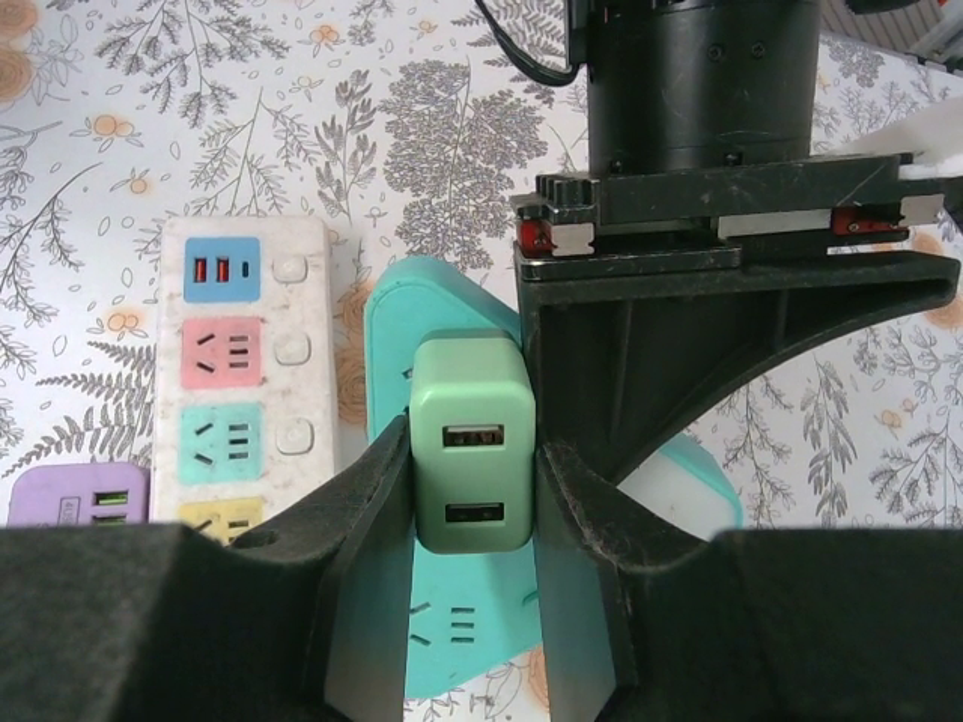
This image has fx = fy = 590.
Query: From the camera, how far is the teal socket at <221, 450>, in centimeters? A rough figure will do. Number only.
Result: 26
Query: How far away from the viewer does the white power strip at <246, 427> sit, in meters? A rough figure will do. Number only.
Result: 0.26
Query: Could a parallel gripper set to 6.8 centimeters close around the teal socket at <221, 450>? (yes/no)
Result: Yes
